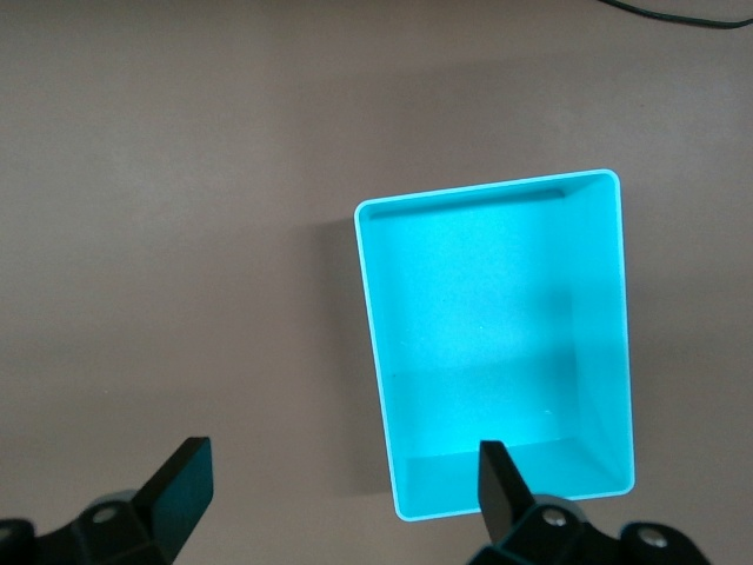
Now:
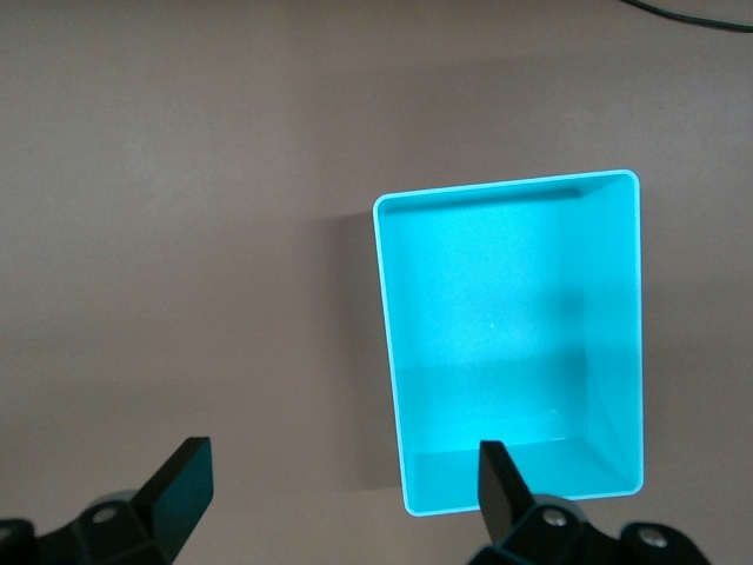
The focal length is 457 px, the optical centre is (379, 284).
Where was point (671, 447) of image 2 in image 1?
[664, 445]
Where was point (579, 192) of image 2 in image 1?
[563, 192]
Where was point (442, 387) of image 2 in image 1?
[433, 391]
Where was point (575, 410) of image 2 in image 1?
[567, 410]
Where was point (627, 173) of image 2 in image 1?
[608, 173]
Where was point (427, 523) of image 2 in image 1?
[419, 527]
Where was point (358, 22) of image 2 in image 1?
[337, 30]
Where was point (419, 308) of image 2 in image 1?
[407, 313]
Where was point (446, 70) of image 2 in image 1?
[426, 74]
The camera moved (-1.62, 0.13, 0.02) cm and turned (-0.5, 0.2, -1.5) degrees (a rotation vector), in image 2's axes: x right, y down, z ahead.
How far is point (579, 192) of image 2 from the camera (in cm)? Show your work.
Match in image 1: (563, 192)
Lens distortion: small
With the camera's turn undone = (563, 192) rotated by (0.5, -0.2, 1.5) degrees = (564, 193)
Disparity in x = 564 - 579 = -15 px
Pixels from centre = 564 - 379 = 185 px
Depth = (focal length * move right - pixels from centre * move ahead) / disparity = (457 * (-1.62) - 185 * 0.02) / (-15) = (-740.34 - 3.7) / (-15) = -744.04 / (-15) = 49.6 cm
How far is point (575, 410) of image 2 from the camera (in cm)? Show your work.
Match in image 1: (567, 410)
Lens distortion: small
With the camera's turn undone = (567, 410) rotated by (0.5, -0.2, 1.5) degrees = (561, 410)
Disparity in x = 561 - 575 = -14 px
Pixels from centre = 561 - 379 = 182 px
Depth = (focal length * move right - pixels from centre * move ahead) / disparity = (457 * (-1.62) - 182 * 0.02) / (-14) = (-740.34 - 3.64) / (-14) = -743.98 / (-14) = 53.1 cm
